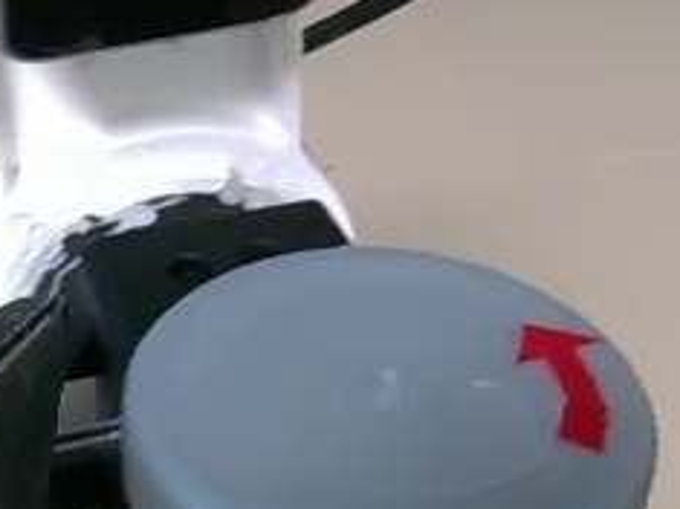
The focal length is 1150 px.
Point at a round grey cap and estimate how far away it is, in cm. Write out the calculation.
Position in the image: (389, 446)
Endpoints: (121, 420), (650, 479)
Size in pixels = √((650 − 121)² + (479 − 420)²) = 532 px
Real size ≈ 5.0 cm
Distance from the camera = focal length × real size / size in pixels = 1150 × 5.0 / 532 = 10.8 cm
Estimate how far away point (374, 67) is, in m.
0.615
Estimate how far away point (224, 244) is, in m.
0.163
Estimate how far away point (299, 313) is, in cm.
12.5
